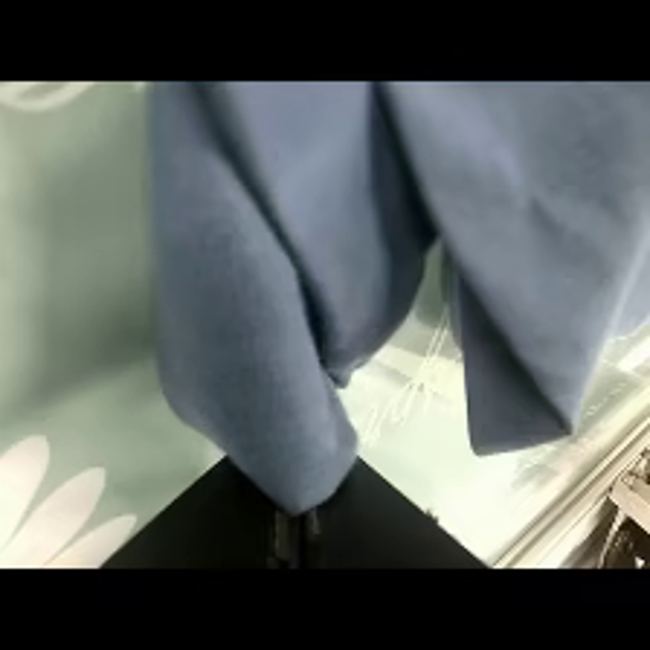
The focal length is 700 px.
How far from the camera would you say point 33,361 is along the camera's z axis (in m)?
0.139

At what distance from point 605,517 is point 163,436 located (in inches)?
18.41

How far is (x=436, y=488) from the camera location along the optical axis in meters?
0.307

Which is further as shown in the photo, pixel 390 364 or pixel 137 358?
pixel 390 364

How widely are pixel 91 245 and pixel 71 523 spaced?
0.069m

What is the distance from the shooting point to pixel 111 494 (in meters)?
0.170

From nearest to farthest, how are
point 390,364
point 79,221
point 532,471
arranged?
point 79,221, point 390,364, point 532,471

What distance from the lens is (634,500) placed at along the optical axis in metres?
0.491

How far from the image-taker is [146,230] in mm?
145

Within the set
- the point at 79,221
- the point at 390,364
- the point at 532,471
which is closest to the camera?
the point at 79,221

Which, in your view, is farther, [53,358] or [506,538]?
[506,538]

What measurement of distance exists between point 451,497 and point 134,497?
189 mm

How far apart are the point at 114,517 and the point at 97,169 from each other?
8.8cm

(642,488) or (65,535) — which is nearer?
(65,535)

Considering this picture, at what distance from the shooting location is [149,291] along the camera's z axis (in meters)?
0.152

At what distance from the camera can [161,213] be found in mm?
134

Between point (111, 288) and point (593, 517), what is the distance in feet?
1.569

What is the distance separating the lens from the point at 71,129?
4.90 inches

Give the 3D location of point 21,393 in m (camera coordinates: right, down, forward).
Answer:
(-0.057, 0.011, 0.140)

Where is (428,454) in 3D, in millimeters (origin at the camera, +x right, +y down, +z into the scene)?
(51, 48, 286)

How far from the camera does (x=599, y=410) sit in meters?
0.439

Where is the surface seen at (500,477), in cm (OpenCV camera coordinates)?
(10.2, 7.3, 36.1)
